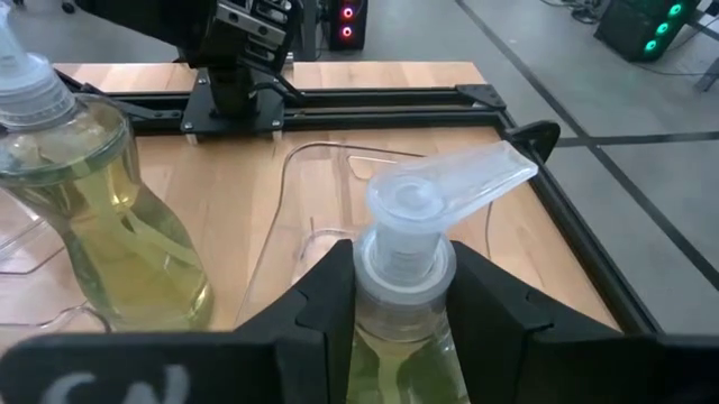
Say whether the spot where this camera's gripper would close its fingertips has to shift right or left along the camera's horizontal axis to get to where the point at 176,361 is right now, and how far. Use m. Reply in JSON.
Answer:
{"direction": "left", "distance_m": 0.029}

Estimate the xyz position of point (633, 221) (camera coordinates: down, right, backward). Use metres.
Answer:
(0.104, 1.288, -1.690)

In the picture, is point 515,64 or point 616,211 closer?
point 616,211

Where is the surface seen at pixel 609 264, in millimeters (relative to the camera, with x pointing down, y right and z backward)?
(65, 251, -361)

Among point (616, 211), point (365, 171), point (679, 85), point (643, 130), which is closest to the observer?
point (365, 171)

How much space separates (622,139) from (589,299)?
7.532ft

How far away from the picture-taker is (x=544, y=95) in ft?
8.002

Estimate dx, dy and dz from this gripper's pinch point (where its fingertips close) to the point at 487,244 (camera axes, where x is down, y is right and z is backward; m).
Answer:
(0.029, 0.126, -0.277)

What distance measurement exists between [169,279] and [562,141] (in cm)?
228.1

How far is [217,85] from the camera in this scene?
17.04 inches

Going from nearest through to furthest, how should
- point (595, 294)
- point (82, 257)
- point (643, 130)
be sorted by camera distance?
point (82, 257) → point (595, 294) → point (643, 130)

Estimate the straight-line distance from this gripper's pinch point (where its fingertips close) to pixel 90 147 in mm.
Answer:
147

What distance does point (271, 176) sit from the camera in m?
0.427

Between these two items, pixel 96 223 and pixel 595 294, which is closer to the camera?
pixel 96 223

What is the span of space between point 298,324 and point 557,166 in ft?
7.068

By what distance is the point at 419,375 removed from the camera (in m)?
0.101

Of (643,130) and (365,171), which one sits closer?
(365,171)

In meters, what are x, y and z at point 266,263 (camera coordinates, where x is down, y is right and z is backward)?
(0.061, -0.087, -0.349)

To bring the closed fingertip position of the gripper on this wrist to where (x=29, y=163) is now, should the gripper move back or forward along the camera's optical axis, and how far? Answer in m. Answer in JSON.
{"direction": "forward", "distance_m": 0.044}

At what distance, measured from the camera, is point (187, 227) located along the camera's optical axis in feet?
1.213

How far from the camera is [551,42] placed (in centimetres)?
304.7

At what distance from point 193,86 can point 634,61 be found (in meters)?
3.585

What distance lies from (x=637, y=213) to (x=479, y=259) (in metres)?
2.097

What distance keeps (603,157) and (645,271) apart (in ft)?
2.468

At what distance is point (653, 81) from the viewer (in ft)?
8.860

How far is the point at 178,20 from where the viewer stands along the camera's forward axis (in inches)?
9.35

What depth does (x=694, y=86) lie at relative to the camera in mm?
2670
